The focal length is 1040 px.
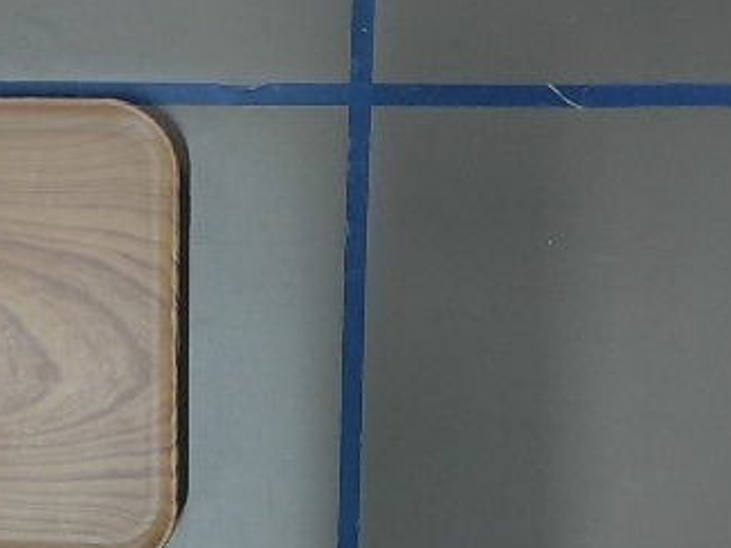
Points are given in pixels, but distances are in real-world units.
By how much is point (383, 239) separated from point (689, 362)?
15.3cm

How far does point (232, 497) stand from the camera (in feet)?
1.627

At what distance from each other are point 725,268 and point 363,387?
173 millimetres

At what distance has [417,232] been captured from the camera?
485mm

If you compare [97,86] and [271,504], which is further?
[271,504]

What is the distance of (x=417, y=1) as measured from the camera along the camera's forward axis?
0.470 metres

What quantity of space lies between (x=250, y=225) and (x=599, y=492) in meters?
0.208

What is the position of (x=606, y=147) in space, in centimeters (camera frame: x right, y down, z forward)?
(10.7, -5.7, 48.6)

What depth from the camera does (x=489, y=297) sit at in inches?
19.38

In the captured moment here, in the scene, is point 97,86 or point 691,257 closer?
point 97,86

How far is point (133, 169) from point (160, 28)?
6.5cm

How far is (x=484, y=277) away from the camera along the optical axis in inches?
19.32

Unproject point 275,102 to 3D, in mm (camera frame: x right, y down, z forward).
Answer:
(-41, -78, 471)

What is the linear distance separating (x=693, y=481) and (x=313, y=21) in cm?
27.9

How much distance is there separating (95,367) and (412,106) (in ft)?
0.623

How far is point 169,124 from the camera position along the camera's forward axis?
1.534ft

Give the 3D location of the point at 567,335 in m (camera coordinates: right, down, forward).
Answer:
(0.092, 0.029, 0.498)

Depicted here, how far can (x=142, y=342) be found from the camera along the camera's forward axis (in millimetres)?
480

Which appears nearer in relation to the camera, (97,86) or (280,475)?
(97,86)

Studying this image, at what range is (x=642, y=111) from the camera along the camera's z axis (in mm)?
486

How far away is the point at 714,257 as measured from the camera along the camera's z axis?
498 millimetres
